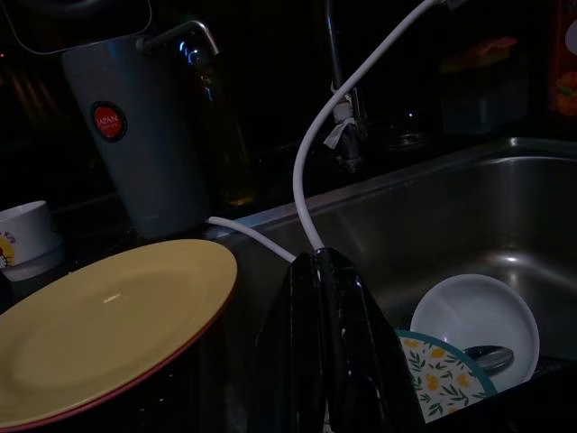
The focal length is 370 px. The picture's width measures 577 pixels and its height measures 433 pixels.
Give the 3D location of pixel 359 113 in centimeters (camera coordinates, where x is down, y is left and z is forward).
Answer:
(-15.3, -10.1, 54.6)

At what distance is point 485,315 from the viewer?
48.9cm

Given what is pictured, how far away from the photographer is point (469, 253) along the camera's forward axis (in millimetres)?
626

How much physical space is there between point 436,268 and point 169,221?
1.435 feet

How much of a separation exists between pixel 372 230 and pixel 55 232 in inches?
17.76

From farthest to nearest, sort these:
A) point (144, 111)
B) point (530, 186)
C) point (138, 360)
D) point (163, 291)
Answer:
1. point (530, 186)
2. point (144, 111)
3. point (163, 291)
4. point (138, 360)

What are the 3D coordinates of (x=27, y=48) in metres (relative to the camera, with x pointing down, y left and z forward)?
(-0.205, 0.320, 0.447)

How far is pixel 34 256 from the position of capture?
1.530 feet

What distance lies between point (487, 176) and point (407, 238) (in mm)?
164

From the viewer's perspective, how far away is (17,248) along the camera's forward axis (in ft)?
1.49

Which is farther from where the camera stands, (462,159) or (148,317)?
(462,159)

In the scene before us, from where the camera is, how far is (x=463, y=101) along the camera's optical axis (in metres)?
0.62

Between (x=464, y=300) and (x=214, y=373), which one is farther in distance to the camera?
(x=464, y=300)

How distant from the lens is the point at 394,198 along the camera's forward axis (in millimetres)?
573

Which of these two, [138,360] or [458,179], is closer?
[138,360]

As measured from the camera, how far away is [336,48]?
54.4 centimetres

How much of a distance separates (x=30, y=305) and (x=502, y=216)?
2.134ft

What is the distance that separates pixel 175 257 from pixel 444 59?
570 millimetres

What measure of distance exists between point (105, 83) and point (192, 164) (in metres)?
0.14

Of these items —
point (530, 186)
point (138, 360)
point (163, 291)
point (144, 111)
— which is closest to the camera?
point (138, 360)

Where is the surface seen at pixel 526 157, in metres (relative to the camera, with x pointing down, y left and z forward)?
(-0.092, -0.367, 0.570)

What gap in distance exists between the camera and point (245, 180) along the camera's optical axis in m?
0.56

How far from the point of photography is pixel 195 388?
233 millimetres
